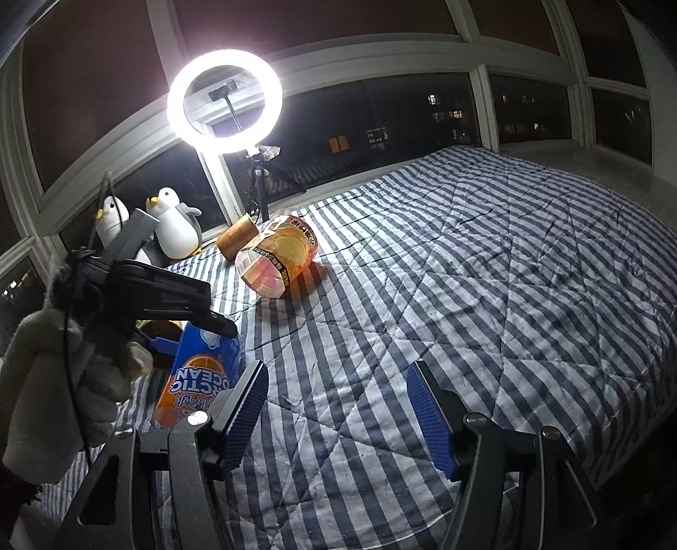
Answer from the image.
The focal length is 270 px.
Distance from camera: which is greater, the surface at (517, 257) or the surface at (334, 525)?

the surface at (517, 257)

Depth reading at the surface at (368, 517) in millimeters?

126 millimeters

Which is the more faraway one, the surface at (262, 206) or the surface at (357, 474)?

the surface at (262, 206)

